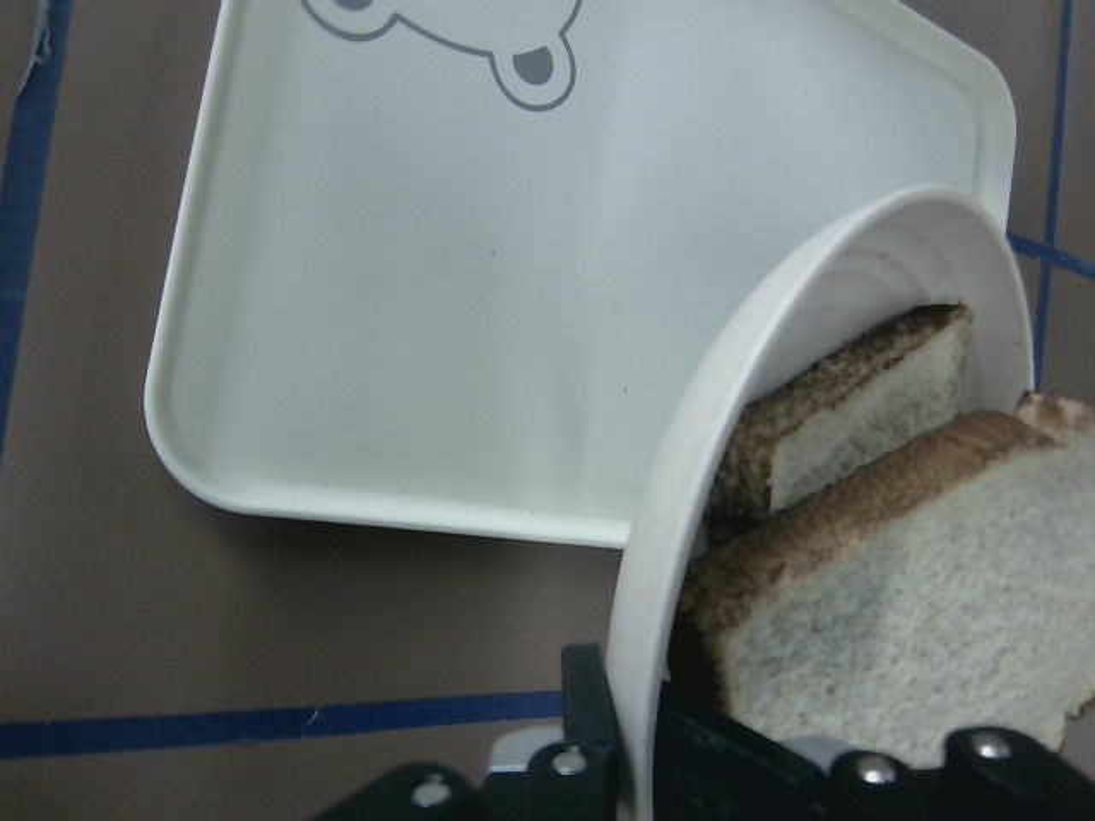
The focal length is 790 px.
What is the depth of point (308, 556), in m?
0.259
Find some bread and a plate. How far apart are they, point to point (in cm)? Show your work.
Bread: pixel (880, 392), depth ≈ 21.8 cm
Plate: pixel (476, 226), depth ≈ 28.4 cm
Difference across the image ≈ 13.2 cm
Depth difference = 28.4 − 21.8 = 6.6 cm
Straight-line distance = √(difference across the image² + depth difference²) = √(13.2² + 6.6²) = 14.8 cm
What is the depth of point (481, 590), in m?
0.289
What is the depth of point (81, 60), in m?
0.226
